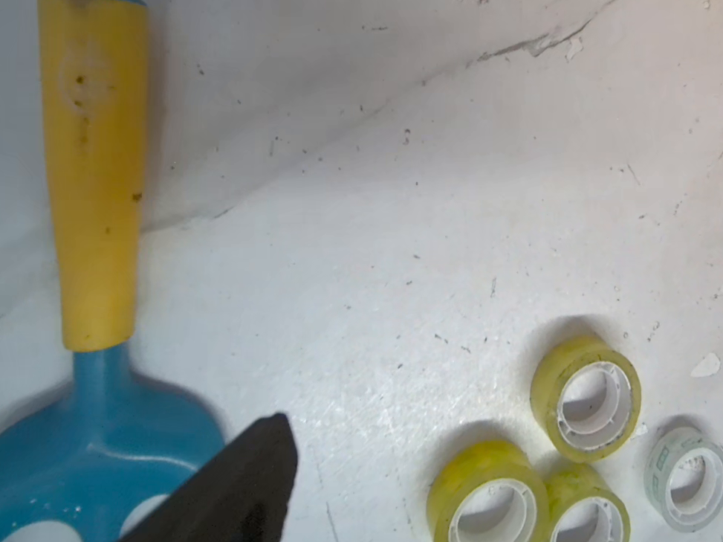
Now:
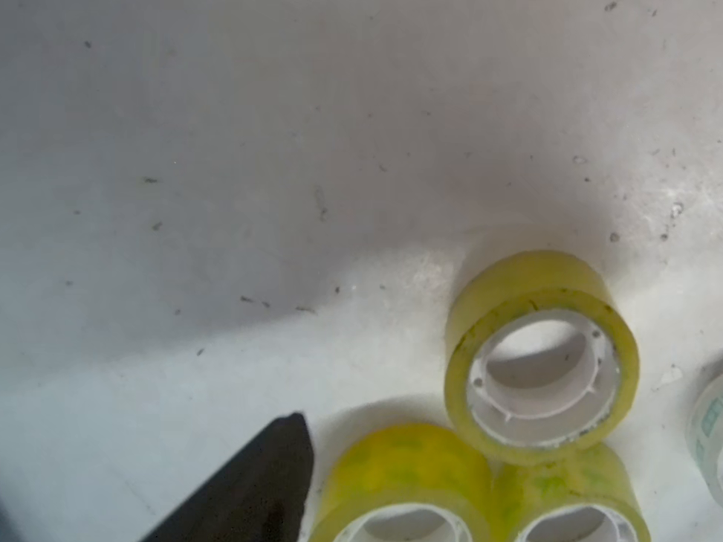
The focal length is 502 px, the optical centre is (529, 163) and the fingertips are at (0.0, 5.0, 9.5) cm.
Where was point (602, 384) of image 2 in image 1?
[617, 417]
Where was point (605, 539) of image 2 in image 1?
[599, 541]
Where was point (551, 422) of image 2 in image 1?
[590, 437]
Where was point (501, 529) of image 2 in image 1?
[547, 517]
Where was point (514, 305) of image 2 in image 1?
[591, 356]
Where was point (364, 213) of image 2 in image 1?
[511, 297]
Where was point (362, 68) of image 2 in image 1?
[532, 222]
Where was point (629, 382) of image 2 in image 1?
[634, 415]
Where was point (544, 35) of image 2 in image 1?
[613, 224]
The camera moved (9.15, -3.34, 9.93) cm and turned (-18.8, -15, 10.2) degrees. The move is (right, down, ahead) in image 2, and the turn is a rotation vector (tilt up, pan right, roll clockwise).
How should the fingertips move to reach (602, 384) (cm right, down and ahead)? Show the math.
Match in image 1: (617, 417)
Lens distortion: small
With the camera's turn undone = (617, 417) rotated by (18.8, 15, -10.2) degrees = (776, 217)
Parallax in x = 776 - 602 = 174 px
Pixels from centre = 776 - 529 = 247 px
Depth = (focal length · move right - pixels from centre · move ahead) / parallax = (502 · 9.15 - 247 · 9.93) / 174 = (4593.3 - 2452.71) / 174 = 2140.59 / 174 = 12.3 cm
Right of the camera ≈ 1.8 cm
Down from the camera ≈ 5.1 cm
From the fingertips = (right, down, depth) - fingertips = (1.8, 5.1, 12.3) - (0.0, 5.0, 9.5) = (1.8, 0.1, 2.8) cm
Between the fingers? no
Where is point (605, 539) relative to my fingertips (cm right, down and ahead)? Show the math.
Match in image 1: (599, 541)
Lens distortion: small
With the camera's turn undone = (599, 541) rotated by (18.8, 15, -10.2) degrees = (766, 320)
Parallax in y = 320 - 539 = -219 px
Pixels from centre = 320 - 163 = 157 px
Depth = (focal length · move down - pixels from centre · move ahead) / parallax = (502 · (-3.34) - 157 · 9.93) / (-219) = (-1676.68 - 1559.01) / (-219) = -3235.69 / (-219) = 14.8 cm
Right of the camera ≈ 2.3 cm
Down from the camera ≈ 10.4 cm
From the fingertips = (right, down, depth) - fingertips = (2.3, 10.4, 14.8) - (0.0, 5.0, 9.5) = (2.3, 5.4, 5.3) cm
Between the fingers? no
